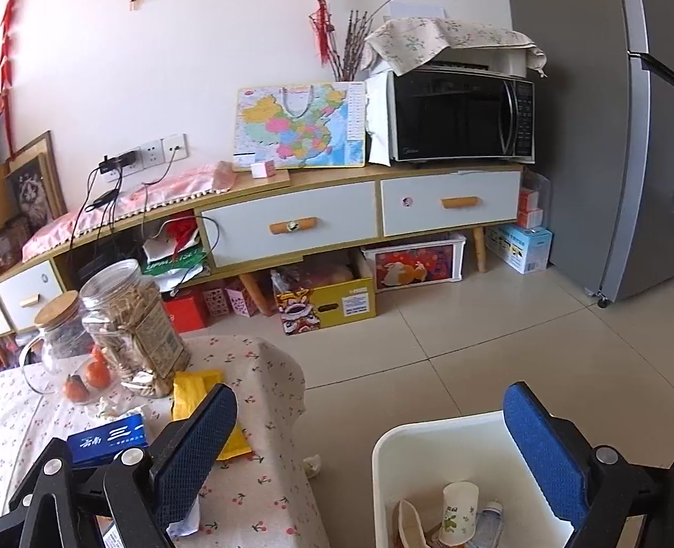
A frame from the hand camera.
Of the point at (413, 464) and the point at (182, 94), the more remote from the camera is the point at (182, 94).
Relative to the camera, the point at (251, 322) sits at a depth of 102 centimetres.
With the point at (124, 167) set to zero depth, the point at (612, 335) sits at -23 centimetres.
